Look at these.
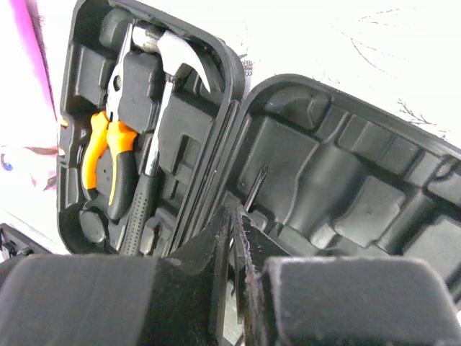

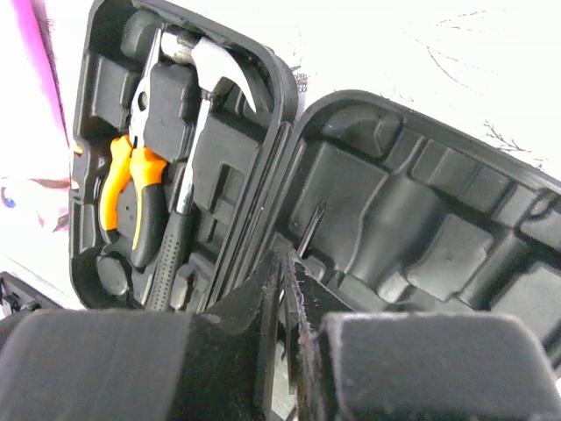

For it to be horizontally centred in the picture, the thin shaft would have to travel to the right.
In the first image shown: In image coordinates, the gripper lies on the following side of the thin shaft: right.
